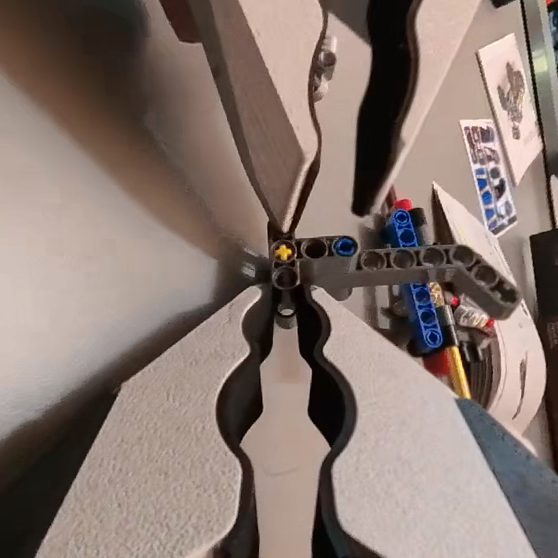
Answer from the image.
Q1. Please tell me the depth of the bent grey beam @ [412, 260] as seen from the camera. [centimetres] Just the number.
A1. 15.1

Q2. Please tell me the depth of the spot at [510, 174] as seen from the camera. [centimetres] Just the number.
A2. 43.8

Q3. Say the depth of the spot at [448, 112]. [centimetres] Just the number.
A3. 34.0

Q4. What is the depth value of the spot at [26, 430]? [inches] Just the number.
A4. 3.9

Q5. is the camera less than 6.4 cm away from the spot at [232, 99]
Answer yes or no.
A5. No.

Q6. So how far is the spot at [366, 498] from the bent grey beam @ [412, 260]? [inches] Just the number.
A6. 3.5

